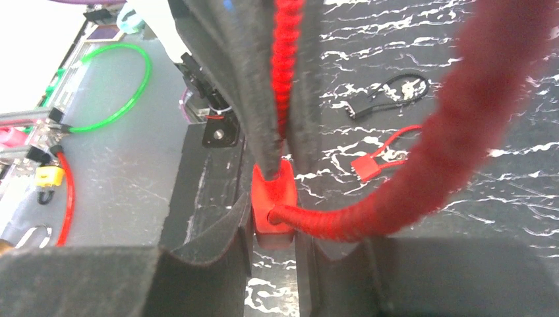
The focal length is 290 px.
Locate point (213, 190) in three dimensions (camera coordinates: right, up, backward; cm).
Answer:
(-11.3, -4.9, -48.8)

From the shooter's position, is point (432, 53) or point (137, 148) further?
point (137, 148)

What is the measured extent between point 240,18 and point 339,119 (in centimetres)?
42.7

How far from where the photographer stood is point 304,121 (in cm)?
8.3

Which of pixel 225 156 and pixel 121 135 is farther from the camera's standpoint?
pixel 121 135

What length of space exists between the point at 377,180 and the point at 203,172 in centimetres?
29.3

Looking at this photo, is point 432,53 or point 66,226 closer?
point 432,53

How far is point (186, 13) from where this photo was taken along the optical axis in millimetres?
112

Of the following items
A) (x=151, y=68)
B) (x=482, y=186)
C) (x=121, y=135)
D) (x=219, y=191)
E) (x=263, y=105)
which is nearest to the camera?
(x=263, y=105)

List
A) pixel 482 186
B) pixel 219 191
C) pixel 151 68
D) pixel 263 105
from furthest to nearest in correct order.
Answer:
pixel 151 68 > pixel 219 191 > pixel 482 186 > pixel 263 105

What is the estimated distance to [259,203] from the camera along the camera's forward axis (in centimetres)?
12.0

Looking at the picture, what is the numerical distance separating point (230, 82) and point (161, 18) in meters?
0.350

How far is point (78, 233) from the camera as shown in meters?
0.523

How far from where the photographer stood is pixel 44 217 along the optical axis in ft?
1.845

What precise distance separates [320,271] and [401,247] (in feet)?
0.112

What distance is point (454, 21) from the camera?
51.0 cm

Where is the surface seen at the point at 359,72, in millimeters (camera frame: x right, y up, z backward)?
(144, 159, -515)

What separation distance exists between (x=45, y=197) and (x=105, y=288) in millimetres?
720

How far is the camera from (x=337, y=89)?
1.681 ft

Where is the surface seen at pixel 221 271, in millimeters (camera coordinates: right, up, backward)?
(-14, -26, -67)

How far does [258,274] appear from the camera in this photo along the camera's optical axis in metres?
0.403

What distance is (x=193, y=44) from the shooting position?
0.113 metres

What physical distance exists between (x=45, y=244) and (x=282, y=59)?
2.173 feet
